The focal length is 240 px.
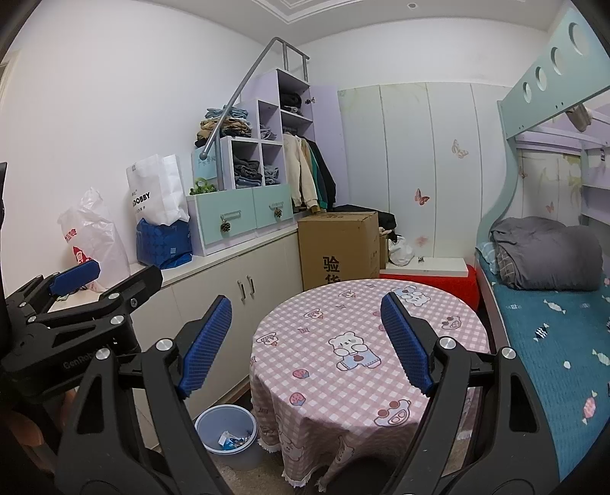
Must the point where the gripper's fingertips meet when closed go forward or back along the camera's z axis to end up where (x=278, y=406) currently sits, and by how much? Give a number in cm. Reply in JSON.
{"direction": "forward", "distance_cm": 21.1}

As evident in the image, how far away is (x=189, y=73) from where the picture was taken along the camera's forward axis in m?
1.164

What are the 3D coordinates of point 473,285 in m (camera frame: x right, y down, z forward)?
(1.164, 0.359, 1.308)

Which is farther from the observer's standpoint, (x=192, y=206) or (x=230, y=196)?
(x=230, y=196)

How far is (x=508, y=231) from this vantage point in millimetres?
1192

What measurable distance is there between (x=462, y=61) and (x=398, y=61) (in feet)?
1.893

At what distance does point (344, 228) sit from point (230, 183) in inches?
26.65

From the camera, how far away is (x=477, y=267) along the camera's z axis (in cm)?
147.1

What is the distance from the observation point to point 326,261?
56.61 inches

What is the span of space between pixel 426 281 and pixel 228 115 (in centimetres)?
168.5

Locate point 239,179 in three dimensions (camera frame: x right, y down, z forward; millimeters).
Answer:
(-362, -297, 1223)

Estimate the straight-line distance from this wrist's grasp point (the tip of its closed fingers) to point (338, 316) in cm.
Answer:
50.0

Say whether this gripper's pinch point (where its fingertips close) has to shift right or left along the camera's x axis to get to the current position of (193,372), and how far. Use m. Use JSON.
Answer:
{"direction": "left", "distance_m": 0.041}

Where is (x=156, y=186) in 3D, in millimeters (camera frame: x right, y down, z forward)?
(-649, -207, 849)

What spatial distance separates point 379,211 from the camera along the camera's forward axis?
1817mm

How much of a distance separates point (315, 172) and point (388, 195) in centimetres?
65.0

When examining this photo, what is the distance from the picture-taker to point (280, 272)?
137.4 centimetres

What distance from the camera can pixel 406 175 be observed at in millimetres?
1725

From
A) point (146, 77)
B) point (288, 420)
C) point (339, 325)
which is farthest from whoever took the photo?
point (146, 77)

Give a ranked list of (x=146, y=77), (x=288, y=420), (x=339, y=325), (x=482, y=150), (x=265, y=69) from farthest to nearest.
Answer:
(x=265, y=69), (x=482, y=150), (x=146, y=77), (x=339, y=325), (x=288, y=420)

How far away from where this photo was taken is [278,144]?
4.903ft

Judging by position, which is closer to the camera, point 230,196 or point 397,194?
point 230,196

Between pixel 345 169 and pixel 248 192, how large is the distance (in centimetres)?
96.8

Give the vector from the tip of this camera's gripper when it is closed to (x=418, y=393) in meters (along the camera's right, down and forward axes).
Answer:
(0.188, 0.232, 0.165)

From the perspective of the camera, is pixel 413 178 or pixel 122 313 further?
pixel 413 178

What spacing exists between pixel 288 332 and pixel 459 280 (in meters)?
1.387

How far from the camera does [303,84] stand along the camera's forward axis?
1752 millimetres
